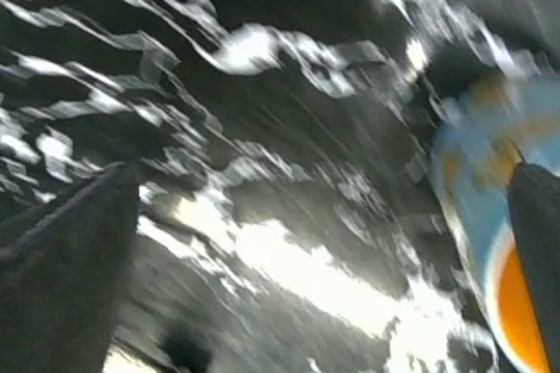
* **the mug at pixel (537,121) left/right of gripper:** right
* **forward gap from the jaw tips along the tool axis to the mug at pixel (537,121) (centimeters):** 6.5
